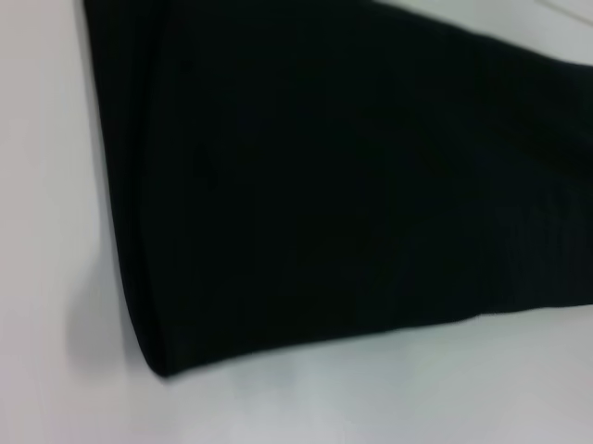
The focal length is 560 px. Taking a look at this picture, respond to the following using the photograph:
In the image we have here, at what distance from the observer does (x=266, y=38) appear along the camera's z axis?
0.945ft

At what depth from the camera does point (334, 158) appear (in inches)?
11.89

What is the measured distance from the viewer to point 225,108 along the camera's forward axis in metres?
0.268

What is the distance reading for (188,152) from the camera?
248 millimetres

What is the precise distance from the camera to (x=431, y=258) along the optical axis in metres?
0.323

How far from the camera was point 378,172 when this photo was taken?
1.043ft

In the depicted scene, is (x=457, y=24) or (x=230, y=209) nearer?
(x=230, y=209)

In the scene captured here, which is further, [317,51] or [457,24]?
[457,24]

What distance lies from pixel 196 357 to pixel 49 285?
6.1 cm

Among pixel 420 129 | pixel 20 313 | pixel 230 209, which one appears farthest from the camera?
pixel 420 129

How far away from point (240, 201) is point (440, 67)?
0.199m

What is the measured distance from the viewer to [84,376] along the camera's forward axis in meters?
0.195

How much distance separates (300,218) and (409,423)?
11.6 centimetres

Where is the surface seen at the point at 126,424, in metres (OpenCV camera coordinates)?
(-0.057, 0.070, 0.199)

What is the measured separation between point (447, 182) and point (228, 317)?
7.01 inches

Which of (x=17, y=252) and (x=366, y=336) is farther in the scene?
(x=366, y=336)

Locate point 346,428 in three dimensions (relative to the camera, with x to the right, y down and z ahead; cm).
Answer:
(2.6, 9.3, 25.8)

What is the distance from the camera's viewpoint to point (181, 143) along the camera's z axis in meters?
0.245

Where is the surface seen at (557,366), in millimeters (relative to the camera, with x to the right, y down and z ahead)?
(179, 96, 382)

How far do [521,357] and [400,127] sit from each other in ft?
0.540

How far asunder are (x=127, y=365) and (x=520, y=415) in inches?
9.77

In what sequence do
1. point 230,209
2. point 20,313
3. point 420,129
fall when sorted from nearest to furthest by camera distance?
point 20,313, point 230,209, point 420,129

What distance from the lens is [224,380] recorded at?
0.227 meters
